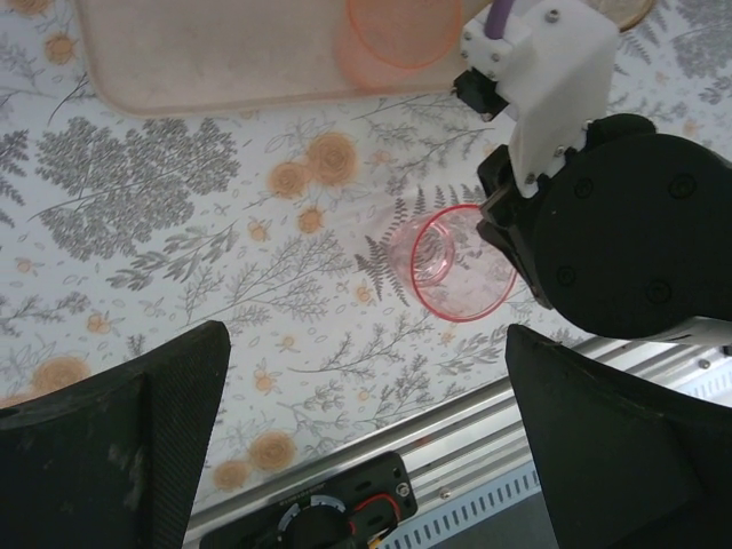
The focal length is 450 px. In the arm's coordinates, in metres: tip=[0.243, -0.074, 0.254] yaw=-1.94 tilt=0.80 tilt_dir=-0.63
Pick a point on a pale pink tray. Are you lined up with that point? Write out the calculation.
Pale pink tray: pixel (164, 57)
Spot straight below the gripper: (295, 268)
Gap right in the image ~ -0.098 m
Gap up in the image ~ 0.166 m
Image right, in the arm's axes = (cos(yaw), sin(yaw)) = (cos(-1.94), sin(-1.94)) = (-0.361, -0.933)
Image up, in the arm's axes = (-sin(yaw), cos(yaw)) = (0.933, -0.361)
Move = gap right * image right + gap up * image up = -0.098 * (-0.361, -0.933) + 0.166 * (0.933, -0.361) = (0.190, 0.032) m
Target = tip + move = (0.243, -0.074) + (0.190, 0.032) = (0.433, -0.042) m
Length of the move = sqrt(0.190**2 + 0.032**2) = 0.193 m
Lined up (within 0.02 m)? 0.193 >= 0.02, so no
